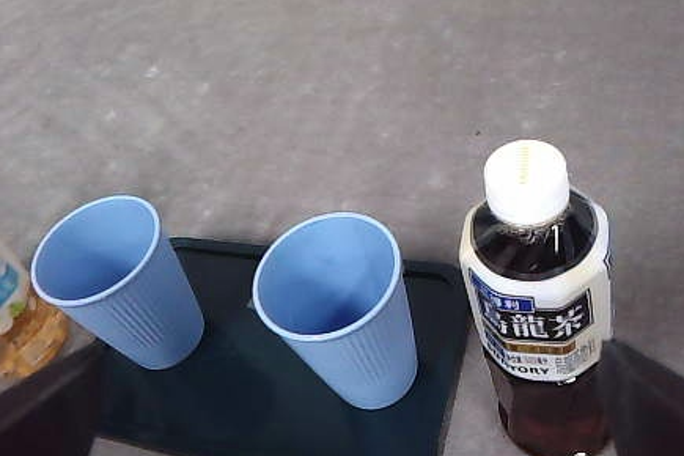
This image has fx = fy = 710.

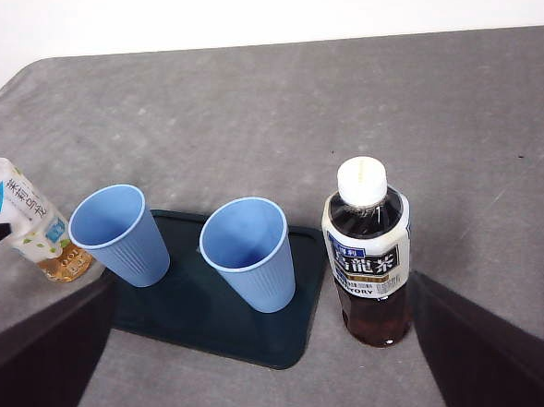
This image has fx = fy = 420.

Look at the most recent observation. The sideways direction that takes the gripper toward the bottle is right.
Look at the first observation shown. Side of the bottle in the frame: right.
